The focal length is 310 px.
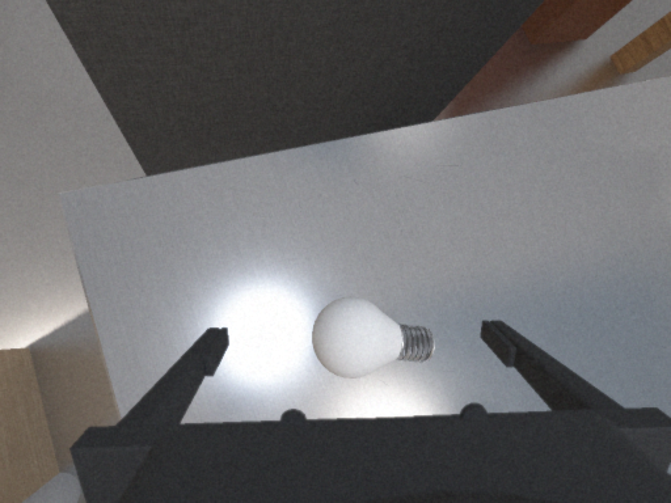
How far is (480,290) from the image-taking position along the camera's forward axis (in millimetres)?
289

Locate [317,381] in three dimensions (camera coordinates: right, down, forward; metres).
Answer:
(-0.013, 0.095, 0.228)

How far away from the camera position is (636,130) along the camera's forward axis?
1.404 ft

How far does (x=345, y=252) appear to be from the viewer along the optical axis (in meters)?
0.259

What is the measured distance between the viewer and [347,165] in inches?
11.04

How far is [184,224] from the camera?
8.96 inches

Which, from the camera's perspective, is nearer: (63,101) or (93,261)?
(93,261)

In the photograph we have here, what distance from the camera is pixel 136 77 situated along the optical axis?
547 mm

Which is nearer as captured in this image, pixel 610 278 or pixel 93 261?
pixel 93 261

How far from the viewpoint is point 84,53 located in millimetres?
474

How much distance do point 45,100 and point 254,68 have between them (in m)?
0.664

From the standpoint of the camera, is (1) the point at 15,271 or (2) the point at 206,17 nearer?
(2) the point at 206,17

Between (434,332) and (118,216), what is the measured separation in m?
0.255

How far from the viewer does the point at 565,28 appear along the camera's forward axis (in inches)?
59.99

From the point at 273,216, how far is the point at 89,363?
2.548 ft

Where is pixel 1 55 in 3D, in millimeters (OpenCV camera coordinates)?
(-895, -526, 845)

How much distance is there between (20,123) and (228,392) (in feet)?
3.457
